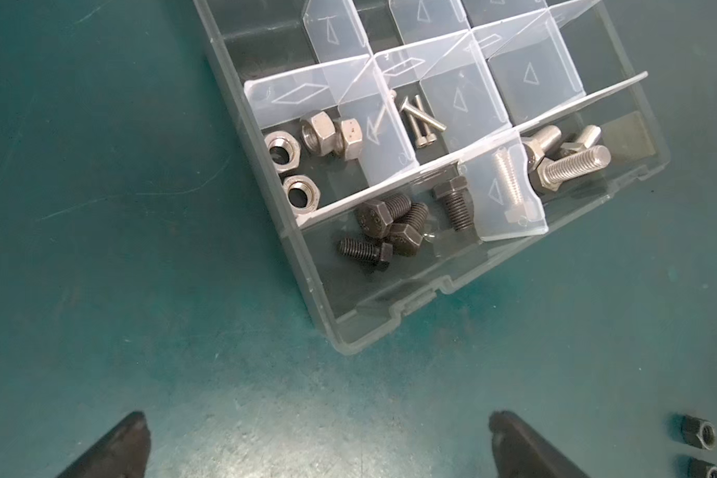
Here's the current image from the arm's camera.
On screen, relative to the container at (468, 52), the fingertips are lower.
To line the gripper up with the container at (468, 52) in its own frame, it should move 3.8 in right and 3.4 in up.
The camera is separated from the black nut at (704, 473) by 10.9 in.
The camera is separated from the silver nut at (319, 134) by 8.1 in.
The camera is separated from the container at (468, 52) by 8.5 in.
